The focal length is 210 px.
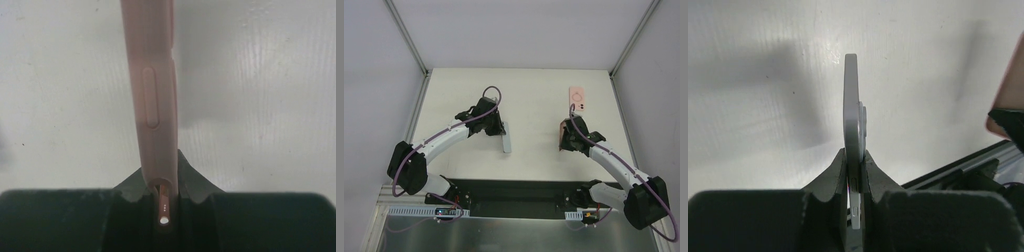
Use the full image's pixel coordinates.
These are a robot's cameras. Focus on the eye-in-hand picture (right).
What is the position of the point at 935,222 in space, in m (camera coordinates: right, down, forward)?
(0.012, 0.014, 0.031)

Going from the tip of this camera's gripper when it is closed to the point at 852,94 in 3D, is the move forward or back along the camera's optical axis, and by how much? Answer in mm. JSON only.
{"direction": "back", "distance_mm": 52}

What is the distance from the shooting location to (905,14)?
0.799 ft

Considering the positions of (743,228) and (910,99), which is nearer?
(743,228)

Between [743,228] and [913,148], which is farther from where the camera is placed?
[913,148]

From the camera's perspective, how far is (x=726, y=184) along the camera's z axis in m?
0.22

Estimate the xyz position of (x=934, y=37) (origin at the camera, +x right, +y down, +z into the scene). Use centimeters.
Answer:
(10.6, -12.6, 27.9)

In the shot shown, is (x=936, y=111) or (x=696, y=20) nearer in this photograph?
(x=696, y=20)

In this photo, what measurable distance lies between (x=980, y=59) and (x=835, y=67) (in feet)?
0.86

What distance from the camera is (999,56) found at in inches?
14.34

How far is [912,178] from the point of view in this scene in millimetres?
380

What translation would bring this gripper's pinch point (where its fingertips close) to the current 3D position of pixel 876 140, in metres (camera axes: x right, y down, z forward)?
(0.030, 0.000, 0.151)

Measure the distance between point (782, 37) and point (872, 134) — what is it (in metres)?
0.17

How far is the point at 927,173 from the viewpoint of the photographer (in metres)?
0.40

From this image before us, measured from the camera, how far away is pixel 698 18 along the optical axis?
0.523ft

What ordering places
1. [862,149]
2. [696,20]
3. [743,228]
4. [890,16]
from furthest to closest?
[890,16] > [696,20] > [862,149] > [743,228]

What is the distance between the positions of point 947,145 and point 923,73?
0.554 ft

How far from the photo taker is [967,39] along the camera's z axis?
0.31m

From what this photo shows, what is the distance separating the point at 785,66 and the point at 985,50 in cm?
32.3

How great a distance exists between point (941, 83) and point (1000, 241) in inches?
12.80

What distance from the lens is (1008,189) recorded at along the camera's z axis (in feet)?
1.35

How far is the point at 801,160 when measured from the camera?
0.25 meters

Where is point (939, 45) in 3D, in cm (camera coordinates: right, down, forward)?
(11.7, -11.8, 28.9)

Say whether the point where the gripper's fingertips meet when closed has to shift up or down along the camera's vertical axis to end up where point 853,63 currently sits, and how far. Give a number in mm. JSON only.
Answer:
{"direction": "up", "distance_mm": 55}

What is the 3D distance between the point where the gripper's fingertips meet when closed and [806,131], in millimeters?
109

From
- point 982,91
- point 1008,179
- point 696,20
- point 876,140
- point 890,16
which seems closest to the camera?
point 696,20

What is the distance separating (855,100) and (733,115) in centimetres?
15.6
